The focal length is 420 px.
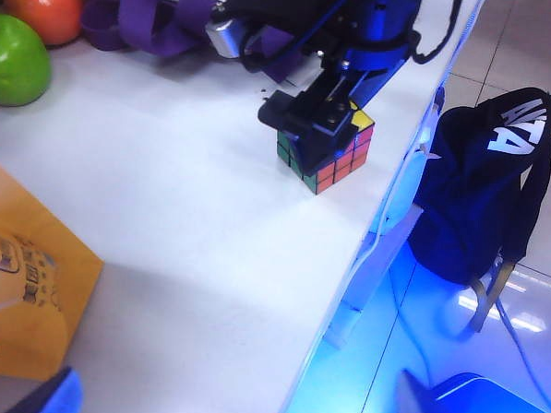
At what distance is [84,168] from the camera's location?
38.7 centimetres

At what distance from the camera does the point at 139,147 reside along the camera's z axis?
0.40 meters

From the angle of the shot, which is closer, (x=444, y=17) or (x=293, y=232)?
(x=293, y=232)

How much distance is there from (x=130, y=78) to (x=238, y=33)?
202 millimetres

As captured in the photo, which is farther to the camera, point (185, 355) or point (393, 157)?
point (393, 157)

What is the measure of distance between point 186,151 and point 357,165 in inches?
6.21

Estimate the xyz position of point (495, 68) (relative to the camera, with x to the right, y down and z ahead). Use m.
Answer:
(0.812, -0.511, 1.558)

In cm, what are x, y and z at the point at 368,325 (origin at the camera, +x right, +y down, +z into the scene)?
(23.7, 30.4, 106.5)

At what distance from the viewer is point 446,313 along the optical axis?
3.518 ft

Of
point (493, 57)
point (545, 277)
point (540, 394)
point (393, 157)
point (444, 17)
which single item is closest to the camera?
point (393, 157)

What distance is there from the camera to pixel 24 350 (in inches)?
10.33

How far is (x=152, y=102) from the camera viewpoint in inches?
16.65

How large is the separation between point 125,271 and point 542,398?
1.05 metres

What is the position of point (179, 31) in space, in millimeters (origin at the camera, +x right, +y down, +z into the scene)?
(-95, -172, 415)

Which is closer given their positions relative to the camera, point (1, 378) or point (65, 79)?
point (1, 378)

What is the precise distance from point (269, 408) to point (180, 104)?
290 millimetres

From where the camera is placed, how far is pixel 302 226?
35.0 centimetres

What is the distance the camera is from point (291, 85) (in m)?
0.43

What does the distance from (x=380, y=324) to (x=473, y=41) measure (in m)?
1.21

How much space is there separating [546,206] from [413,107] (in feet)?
3.41

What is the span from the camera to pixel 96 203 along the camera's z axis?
1.207 feet

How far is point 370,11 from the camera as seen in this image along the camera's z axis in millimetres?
230

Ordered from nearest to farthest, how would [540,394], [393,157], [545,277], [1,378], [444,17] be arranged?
[1,378] < [393,157] < [444,17] < [540,394] < [545,277]
